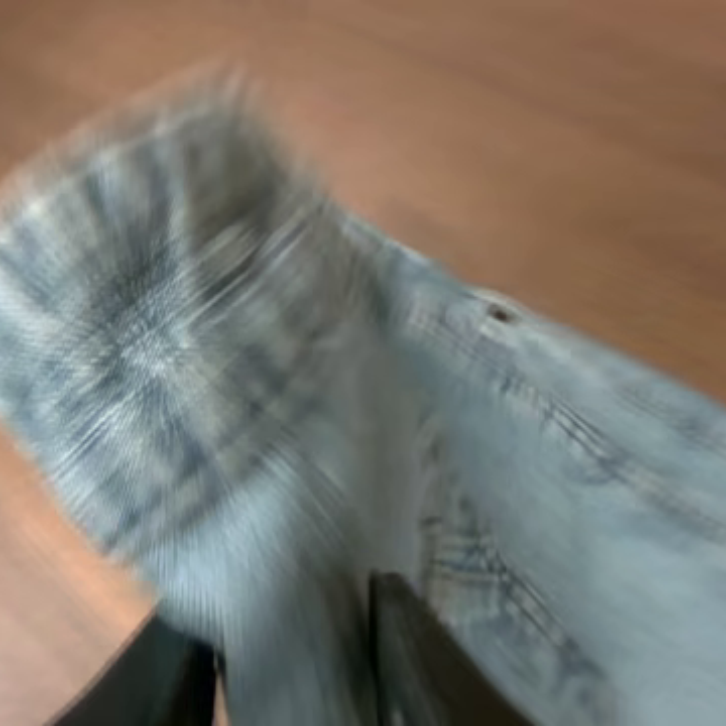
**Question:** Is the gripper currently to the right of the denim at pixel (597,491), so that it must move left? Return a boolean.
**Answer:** false

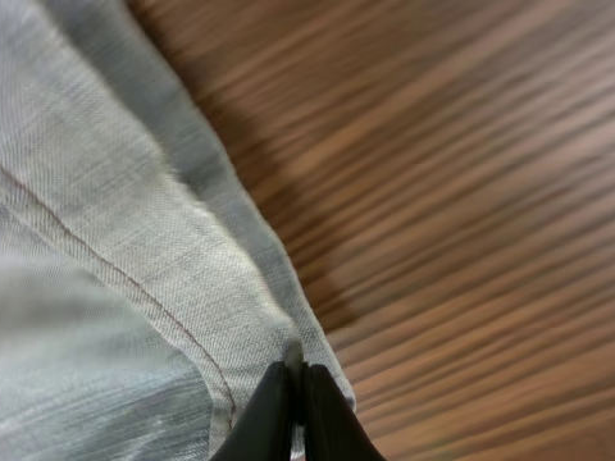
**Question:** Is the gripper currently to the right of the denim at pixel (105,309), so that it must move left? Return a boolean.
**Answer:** true

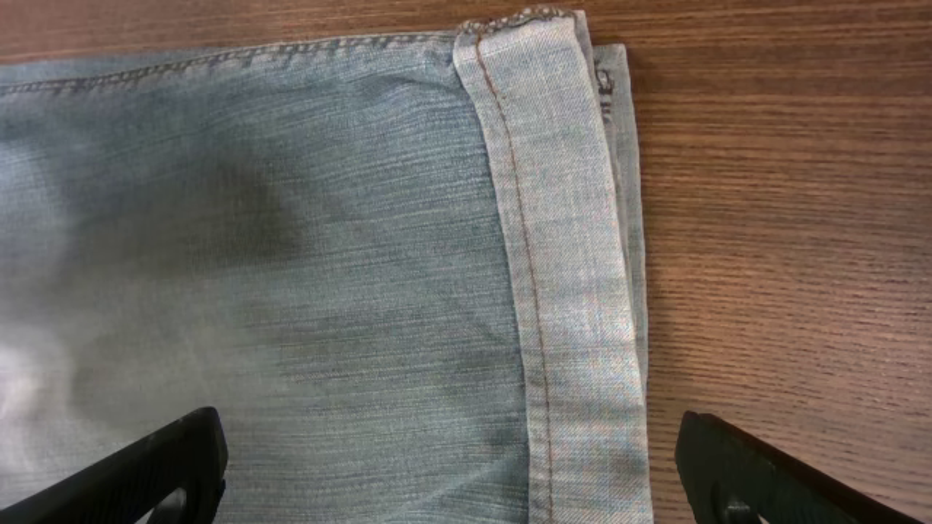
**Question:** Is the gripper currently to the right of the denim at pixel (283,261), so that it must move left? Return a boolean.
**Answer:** true

